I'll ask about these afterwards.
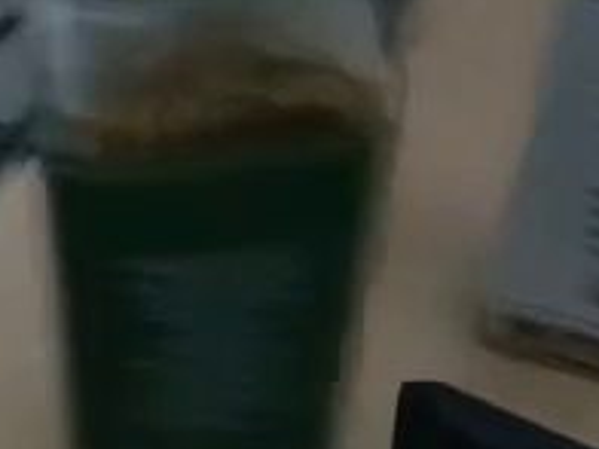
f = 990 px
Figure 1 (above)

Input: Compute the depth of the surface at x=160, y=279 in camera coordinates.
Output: 12.5 cm
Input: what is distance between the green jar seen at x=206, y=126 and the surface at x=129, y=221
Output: 1.5 cm
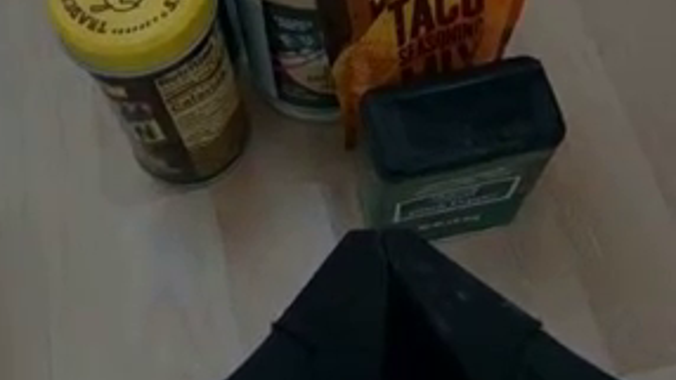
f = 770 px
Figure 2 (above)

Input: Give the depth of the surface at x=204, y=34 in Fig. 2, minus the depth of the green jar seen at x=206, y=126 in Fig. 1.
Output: 11.2 cm
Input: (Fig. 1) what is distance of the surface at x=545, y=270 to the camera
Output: 18.8 cm
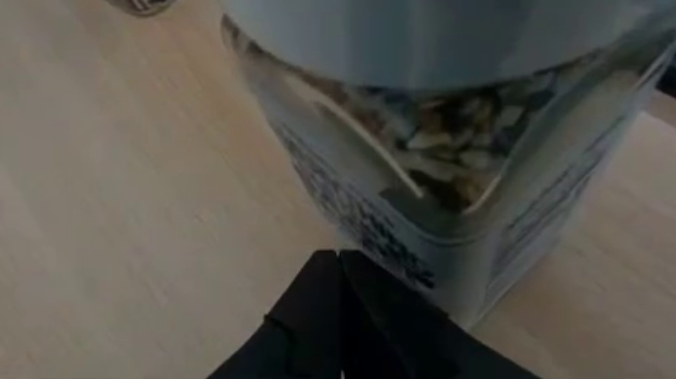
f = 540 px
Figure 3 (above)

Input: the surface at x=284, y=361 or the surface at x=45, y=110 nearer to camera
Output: The surface at x=284, y=361
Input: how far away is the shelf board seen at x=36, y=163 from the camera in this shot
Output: 16.8 cm
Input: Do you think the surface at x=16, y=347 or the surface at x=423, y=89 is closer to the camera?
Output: The surface at x=423, y=89
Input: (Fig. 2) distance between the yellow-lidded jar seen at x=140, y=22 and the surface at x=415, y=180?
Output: 9.3 cm
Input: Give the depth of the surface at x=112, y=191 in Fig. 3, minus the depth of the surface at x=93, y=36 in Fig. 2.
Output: -5.4 cm
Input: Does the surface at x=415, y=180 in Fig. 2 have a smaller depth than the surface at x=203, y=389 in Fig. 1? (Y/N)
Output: N
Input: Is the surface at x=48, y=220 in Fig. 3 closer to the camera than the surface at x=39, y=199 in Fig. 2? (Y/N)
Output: Y
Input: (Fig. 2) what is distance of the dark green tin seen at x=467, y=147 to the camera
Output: 23.0 cm
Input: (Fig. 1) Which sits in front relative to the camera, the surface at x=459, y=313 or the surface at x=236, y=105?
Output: The surface at x=236, y=105
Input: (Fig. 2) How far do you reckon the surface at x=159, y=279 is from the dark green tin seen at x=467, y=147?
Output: 13.8 cm
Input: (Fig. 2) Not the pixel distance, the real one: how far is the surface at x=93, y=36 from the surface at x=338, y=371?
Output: 17.1 cm
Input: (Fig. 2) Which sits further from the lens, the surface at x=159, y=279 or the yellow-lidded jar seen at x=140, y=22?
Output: The surface at x=159, y=279
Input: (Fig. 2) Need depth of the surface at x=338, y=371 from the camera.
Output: 6.6 cm
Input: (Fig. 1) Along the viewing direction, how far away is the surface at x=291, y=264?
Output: 12.8 cm
